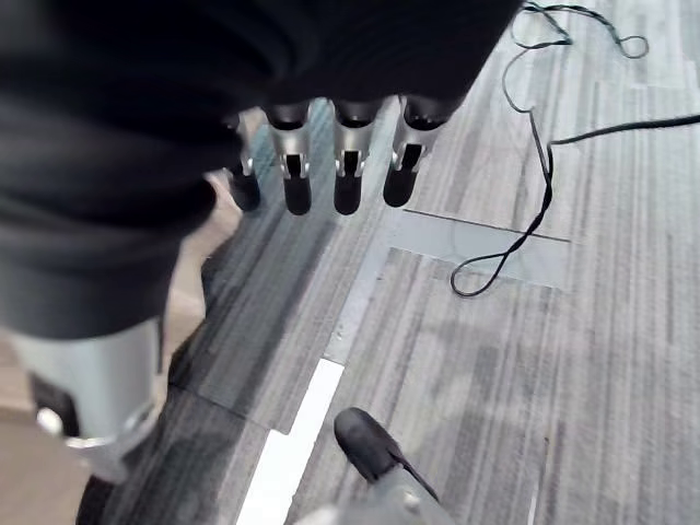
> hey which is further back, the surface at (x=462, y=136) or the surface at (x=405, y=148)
the surface at (x=462, y=136)
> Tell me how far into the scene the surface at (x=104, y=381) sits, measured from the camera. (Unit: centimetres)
roughly 8.8 centimetres
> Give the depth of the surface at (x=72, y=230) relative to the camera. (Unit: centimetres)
roughly 6.4 centimetres
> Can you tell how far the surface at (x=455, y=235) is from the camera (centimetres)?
roughly 65.8 centimetres
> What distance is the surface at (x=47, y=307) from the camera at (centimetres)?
roughly 7.2 centimetres
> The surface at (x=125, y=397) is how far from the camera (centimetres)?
roughly 9.5 centimetres
